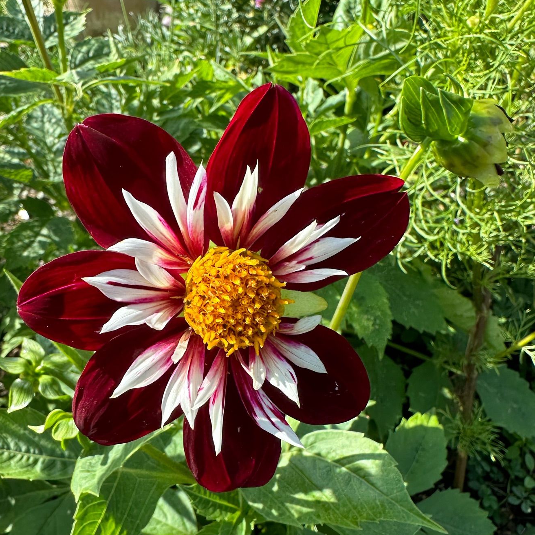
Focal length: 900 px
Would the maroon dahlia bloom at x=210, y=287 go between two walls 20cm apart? yes
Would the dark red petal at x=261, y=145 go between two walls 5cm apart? yes
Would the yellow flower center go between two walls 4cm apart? yes
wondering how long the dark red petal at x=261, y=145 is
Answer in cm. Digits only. 4.1
